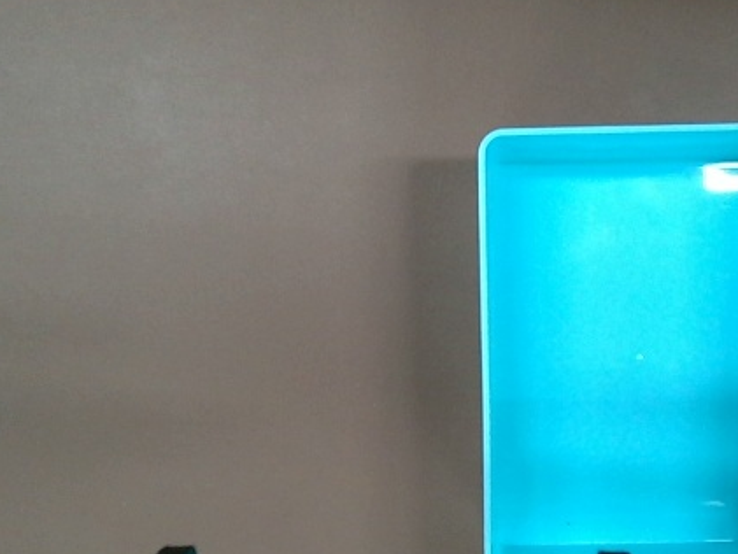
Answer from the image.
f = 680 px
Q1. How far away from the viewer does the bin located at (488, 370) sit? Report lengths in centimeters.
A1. 40.3 centimeters

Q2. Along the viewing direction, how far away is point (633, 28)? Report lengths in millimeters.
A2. 481 millimeters

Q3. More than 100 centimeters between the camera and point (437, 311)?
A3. No

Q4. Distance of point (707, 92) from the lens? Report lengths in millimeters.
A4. 476 millimeters

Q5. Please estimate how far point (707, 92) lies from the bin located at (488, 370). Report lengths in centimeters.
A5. 26.9 centimeters

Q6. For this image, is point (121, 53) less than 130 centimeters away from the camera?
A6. Yes

